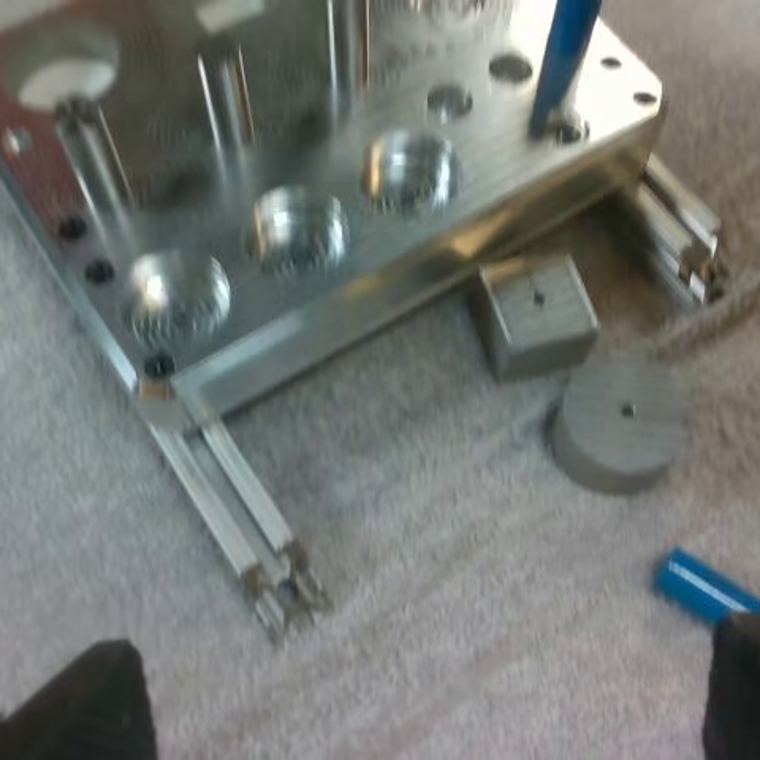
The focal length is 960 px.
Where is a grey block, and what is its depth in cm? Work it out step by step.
Pixel: (535, 315)
Edges: (517, 256), (552, 370)
Apparent size = sqrt((552 - 517)^2 + (370 - 256)^2) = 119 px
Actual size: about 4.9 cm
Distance from the camera = focal length * actual size / apparent size = 960 * 4.9 / 119 = 39.5 cm
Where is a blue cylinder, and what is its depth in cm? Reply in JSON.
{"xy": [694, 585], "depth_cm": 35.7}
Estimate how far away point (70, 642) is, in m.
0.356
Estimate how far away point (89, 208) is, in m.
0.367
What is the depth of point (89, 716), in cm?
8.3
